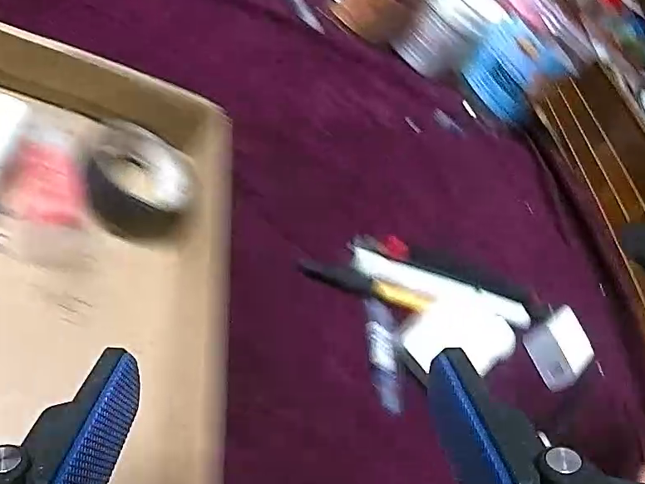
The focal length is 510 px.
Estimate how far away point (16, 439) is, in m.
0.161
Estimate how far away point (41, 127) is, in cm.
24.4
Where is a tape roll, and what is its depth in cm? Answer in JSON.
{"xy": [130, 206], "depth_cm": 22.7}
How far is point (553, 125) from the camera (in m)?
1.284
